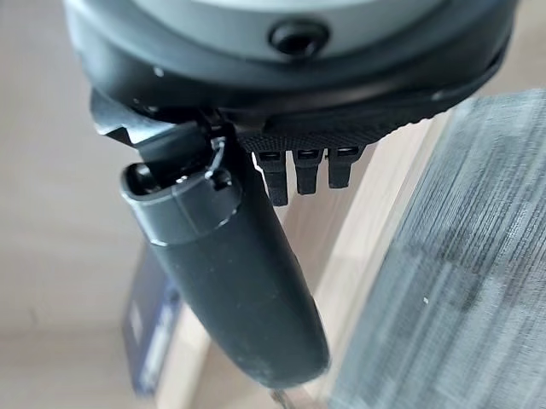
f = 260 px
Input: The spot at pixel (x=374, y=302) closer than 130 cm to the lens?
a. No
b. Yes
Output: b.
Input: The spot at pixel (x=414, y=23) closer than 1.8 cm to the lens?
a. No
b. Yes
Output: a.
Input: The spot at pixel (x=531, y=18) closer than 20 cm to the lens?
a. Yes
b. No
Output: b.
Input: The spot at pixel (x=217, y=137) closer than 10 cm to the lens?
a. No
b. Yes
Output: b.
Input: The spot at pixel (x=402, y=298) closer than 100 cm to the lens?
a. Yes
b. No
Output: a.
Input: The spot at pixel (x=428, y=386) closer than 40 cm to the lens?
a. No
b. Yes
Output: a.
